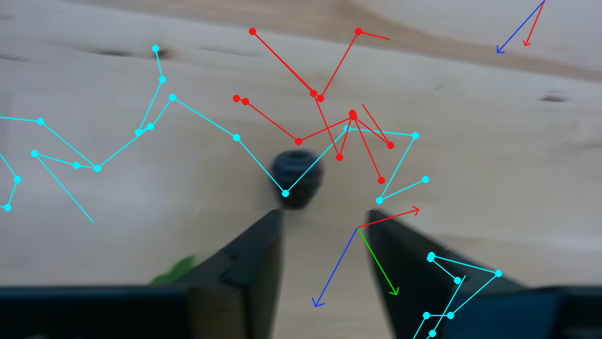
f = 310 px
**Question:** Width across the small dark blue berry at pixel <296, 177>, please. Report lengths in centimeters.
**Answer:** 2.2 cm.

